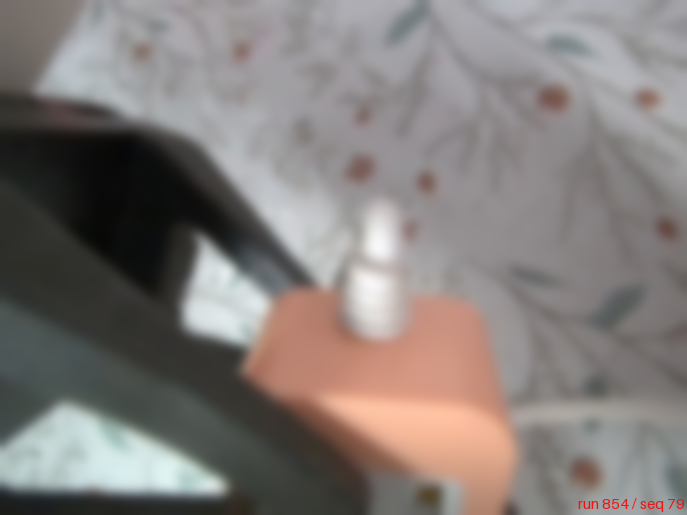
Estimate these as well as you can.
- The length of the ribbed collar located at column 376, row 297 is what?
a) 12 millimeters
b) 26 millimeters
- b
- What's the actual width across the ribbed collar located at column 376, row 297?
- 11 millimeters
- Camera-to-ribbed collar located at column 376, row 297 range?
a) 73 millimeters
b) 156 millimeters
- a
